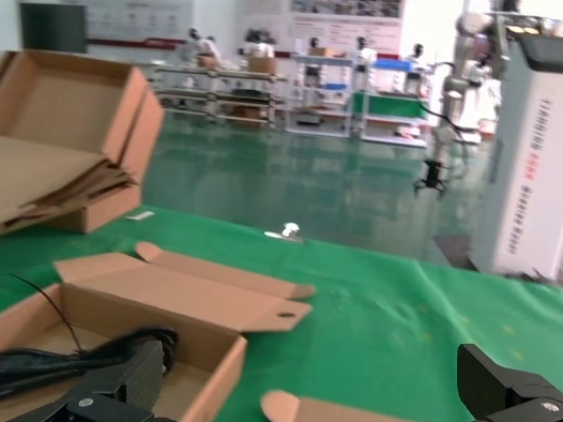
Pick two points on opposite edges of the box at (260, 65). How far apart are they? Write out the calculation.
Physical size ≈ 38.3 cm
Edge pixels: (248, 65), (276, 66)
Size in pixels = sqrt((276 - 248)^2 + (66 - 65)^2) = 28 px
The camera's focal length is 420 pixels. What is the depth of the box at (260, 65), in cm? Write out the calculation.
Depth = focal length * physical size / size in pixels = 420 * 38.3 / 28 = 574.5 cm
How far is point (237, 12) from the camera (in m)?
6.18
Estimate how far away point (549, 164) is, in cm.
144.8
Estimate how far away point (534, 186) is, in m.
1.47
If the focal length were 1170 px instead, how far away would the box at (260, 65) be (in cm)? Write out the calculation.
Depth = focal length * physical size / size in pixels = 1170 * 38.3 / 28 = 1600.4 cm
